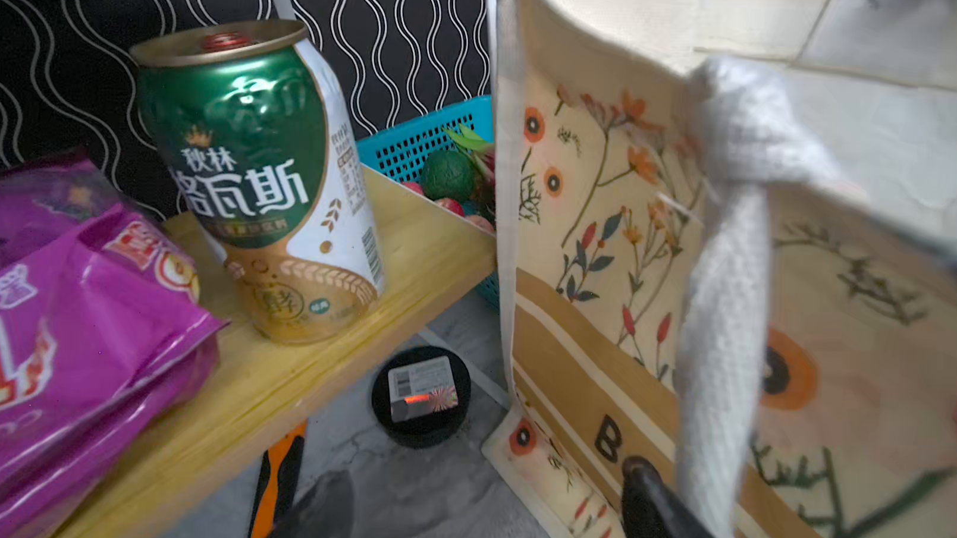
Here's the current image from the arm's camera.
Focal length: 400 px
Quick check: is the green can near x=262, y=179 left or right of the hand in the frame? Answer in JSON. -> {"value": "left"}
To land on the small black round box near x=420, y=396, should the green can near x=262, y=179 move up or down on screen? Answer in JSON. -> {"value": "down"}
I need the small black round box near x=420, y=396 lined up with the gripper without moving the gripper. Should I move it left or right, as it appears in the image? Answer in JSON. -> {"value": "right"}
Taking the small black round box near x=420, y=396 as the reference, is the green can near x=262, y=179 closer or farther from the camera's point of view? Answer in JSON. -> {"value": "closer"}
